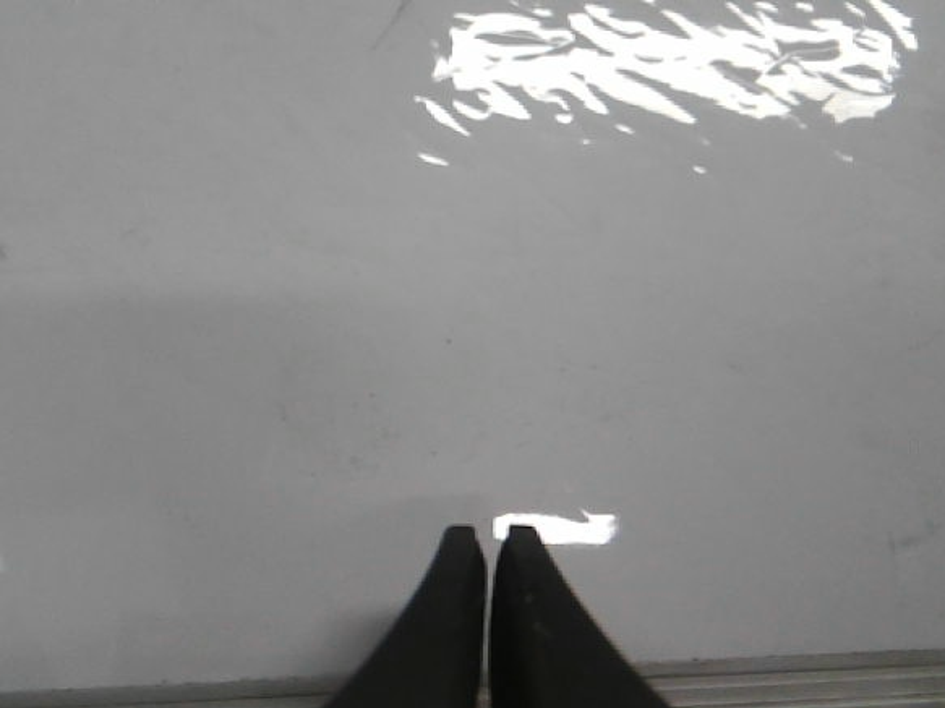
**Question:** If the jaws kept going straight ahead, would they pass within 1 centimetre of the whiteboard at (461, 324)?
**Answer:** no

**Question:** Is the whiteboard at (461, 324) still farther away than 3 centimetres along the line the tool tip is pointing?
**Answer:** yes

